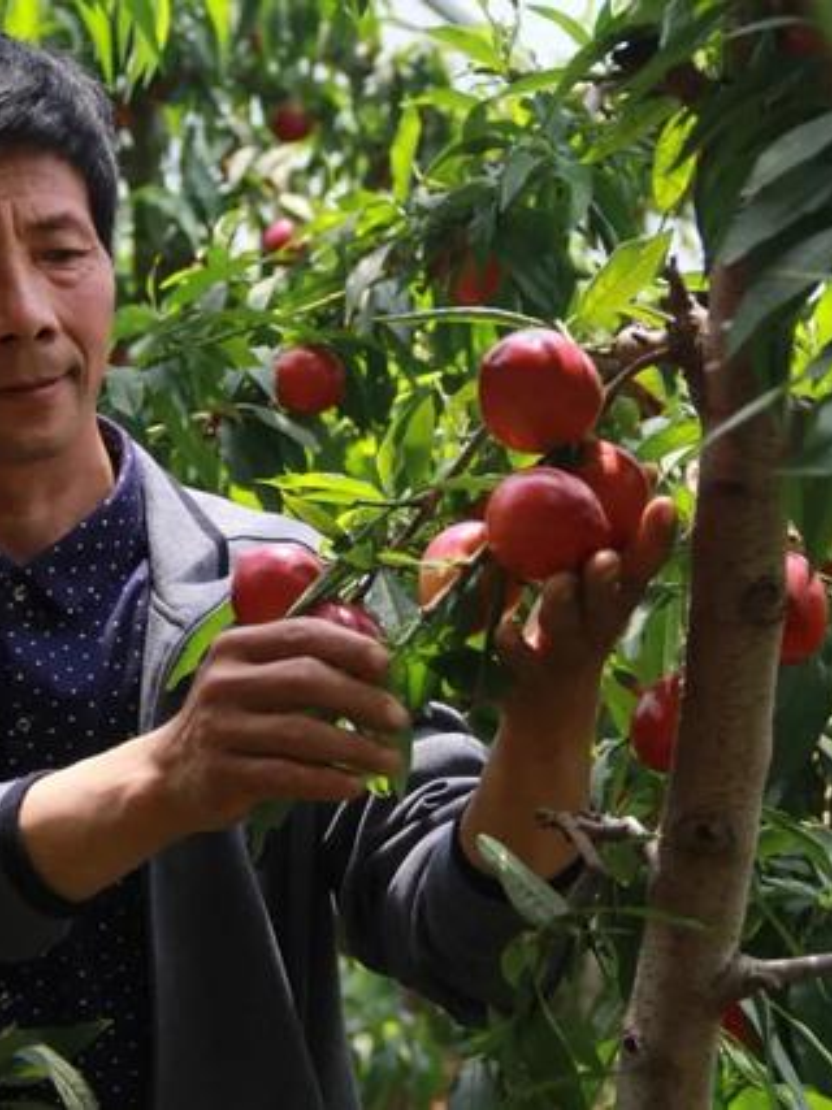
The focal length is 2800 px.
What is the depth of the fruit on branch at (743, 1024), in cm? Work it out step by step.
Opposite edges: (726, 1008), (755, 1051)
Actual span ≈ 3.2 cm
Span in the image = √((755 - 726)² + (1051 - 1008)²) = 52 px
Depth = focal length · actual span / span in the image = 2800 · 3.2 / 52 = 172.3 cm
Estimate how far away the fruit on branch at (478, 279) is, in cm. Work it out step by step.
Opposite edges: (448, 283), (501, 283)
Actual span ≈ 4.0 cm
Span in the image = 501 - 448 = 53 px
Depth = focal length · actual span / span in the image = 2800 · 4.0 / 53 = 211.3 cm
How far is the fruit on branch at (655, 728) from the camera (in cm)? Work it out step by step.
Opposite edges: (669, 674), (655, 771)
Actual span ≈ 5.1 cm
Span in the image = √((669 - 655)² + (771 - 674)²) = 98 px
Depth = focal length · actual span / span in the image = 2800 · 5.1 / 98 = 145.7 cm
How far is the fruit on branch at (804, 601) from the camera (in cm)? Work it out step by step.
Opposite edges: (800, 553), (793, 664)
Actual span ≈ 5.2 cm
Span in the image = √((800 - 793)² + (664 - 553)²) = 111 px
Depth = focal length · actual span / span in the image = 2800 · 5.2 / 111 = 131.2 cm
